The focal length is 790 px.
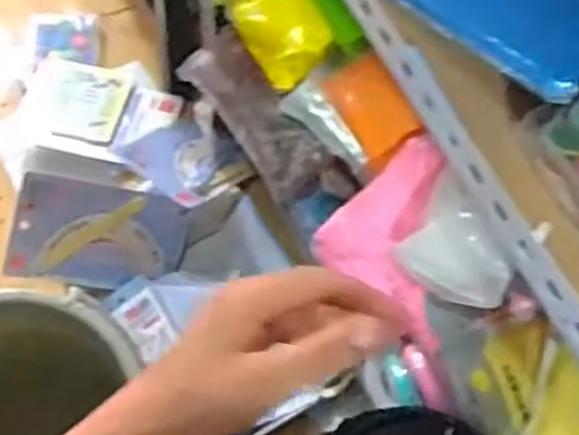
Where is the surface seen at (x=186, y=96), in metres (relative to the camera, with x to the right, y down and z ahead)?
(-0.138, -0.162, 1.048)

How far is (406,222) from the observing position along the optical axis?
2.286ft

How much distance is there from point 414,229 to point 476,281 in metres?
0.095

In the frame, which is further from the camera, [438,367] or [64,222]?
[64,222]

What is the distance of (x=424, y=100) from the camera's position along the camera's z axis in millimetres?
465

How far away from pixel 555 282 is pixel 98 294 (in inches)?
23.81

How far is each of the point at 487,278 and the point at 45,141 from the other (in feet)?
2.086

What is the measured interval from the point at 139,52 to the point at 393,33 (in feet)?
2.355

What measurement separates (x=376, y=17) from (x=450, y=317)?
29.7 cm

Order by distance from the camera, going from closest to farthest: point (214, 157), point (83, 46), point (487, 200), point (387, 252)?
point (487, 200) < point (387, 252) < point (214, 157) < point (83, 46)

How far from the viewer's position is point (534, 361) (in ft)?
2.074

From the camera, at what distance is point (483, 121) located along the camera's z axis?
479 millimetres

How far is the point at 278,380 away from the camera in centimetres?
34.6

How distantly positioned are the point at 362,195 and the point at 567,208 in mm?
302

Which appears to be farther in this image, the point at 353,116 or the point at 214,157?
the point at 214,157

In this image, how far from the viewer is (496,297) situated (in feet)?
1.971

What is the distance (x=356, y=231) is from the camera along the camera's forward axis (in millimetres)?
740

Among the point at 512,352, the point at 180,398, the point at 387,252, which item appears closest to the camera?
the point at 180,398

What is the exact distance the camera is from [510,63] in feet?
1.400

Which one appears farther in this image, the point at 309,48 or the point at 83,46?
the point at 83,46

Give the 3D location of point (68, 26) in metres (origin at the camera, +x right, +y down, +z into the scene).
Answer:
(-0.318, -0.276, 1.116)

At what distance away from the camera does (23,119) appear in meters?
1.031

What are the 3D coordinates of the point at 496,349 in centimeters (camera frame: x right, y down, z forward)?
(16.6, 10.6, 64.9)
